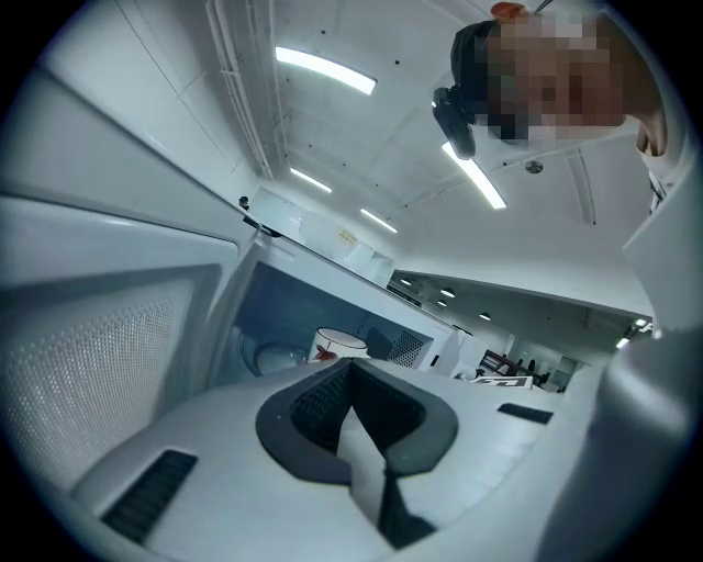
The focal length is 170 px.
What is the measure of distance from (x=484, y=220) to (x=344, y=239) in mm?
4209

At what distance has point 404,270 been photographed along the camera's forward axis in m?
5.068

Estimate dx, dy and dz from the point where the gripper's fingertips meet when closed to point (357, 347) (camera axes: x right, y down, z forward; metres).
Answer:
(0.000, 0.034, 0.092)

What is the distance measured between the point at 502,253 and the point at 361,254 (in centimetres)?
387.9

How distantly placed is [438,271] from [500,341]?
3.210m

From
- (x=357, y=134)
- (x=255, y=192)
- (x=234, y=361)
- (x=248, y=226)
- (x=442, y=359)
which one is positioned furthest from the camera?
(x=255, y=192)

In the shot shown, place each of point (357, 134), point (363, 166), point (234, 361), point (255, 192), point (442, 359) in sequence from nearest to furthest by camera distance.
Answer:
point (234, 361), point (442, 359), point (357, 134), point (363, 166), point (255, 192)

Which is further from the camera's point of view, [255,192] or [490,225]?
[255,192]

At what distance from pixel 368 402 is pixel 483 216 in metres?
4.367

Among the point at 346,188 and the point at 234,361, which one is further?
the point at 346,188

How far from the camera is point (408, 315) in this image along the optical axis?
0.710 feet

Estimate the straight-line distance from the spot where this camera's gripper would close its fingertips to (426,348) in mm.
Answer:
194

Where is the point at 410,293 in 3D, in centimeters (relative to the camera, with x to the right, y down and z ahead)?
(202.9, 51.7, 554.1)

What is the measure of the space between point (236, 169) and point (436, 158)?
14.818 ft

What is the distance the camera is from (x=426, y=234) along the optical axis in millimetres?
4663

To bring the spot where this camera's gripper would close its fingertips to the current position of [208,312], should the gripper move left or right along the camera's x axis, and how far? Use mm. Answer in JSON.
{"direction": "left", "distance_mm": 113}

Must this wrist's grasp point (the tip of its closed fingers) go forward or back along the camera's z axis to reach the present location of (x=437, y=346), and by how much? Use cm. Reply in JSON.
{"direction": "forward", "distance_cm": 14.2}

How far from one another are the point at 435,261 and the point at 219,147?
5659mm

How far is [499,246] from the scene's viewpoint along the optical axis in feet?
8.522

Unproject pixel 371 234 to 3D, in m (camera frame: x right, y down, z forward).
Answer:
(0.684, -1.500, 5.465)

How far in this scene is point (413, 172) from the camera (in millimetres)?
3127

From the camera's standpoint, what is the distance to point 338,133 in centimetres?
295.2

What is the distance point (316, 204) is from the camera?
5.119 meters

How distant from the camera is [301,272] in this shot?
16.4 cm

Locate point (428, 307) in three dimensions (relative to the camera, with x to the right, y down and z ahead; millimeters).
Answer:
(2757, 1043, 5559)

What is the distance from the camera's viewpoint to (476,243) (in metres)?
3.106

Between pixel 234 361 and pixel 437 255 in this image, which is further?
pixel 437 255
